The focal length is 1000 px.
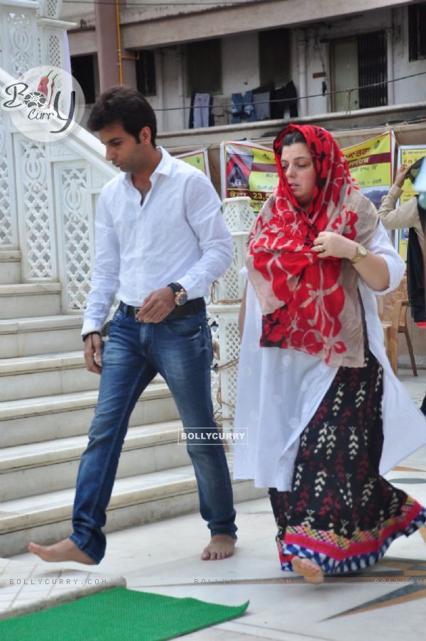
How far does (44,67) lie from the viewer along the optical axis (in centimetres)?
749

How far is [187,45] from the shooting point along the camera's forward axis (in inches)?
829

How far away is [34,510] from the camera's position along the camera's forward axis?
4.34 metres

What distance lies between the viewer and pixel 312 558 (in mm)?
3490

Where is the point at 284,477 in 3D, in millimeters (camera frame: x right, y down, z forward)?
(261, 574, 3645)

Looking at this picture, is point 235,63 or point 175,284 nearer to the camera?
point 175,284

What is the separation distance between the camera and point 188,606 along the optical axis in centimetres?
335

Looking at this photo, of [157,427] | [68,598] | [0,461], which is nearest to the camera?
[68,598]

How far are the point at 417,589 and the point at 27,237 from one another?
4160 millimetres

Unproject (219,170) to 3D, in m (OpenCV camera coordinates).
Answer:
(0.09, -2.17, 14.46)

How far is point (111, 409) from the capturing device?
3762mm

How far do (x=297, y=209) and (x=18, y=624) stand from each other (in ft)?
5.71

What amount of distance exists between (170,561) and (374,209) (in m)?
1.64

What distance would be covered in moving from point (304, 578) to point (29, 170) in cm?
404

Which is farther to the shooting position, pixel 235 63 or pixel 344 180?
pixel 235 63

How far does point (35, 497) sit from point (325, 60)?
1602cm

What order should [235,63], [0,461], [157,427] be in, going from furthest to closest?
[235,63]
[157,427]
[0,461]

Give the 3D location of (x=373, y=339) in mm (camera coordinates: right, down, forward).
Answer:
(593, 71, 3674)

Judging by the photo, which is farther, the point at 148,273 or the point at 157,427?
the point at 157,427

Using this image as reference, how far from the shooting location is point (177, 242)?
3811mm

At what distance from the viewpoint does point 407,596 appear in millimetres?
3365

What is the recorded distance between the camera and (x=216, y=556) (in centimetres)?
404

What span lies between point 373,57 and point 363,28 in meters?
0.58
